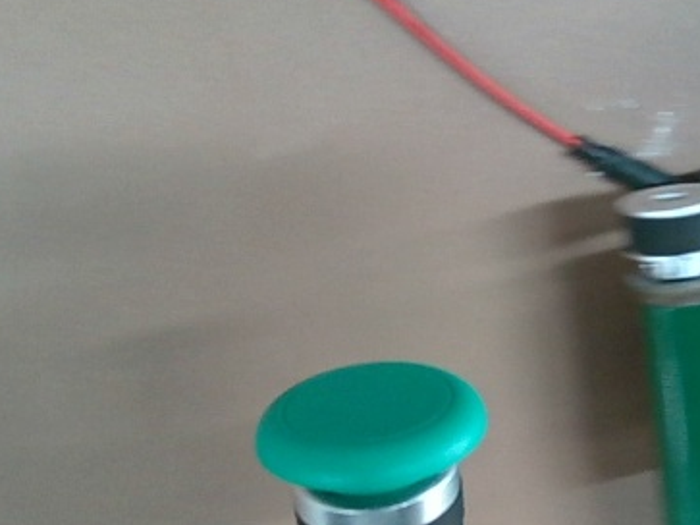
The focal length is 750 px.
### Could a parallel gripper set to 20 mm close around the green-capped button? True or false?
False

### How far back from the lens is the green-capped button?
Depth: 122 mm.

